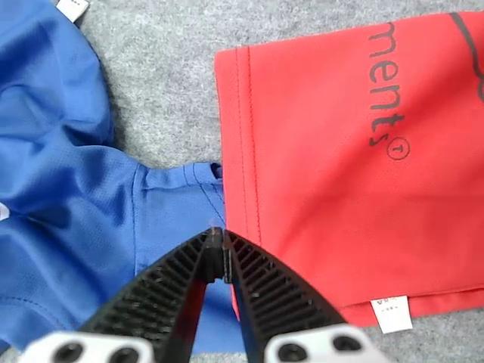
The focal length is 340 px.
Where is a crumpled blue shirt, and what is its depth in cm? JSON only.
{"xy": [60, 189], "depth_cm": 18.3}
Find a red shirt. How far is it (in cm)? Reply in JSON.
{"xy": [340, 152], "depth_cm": 16.6}
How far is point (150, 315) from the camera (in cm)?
8.7
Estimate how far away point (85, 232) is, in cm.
19.5
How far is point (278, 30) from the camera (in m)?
0.189
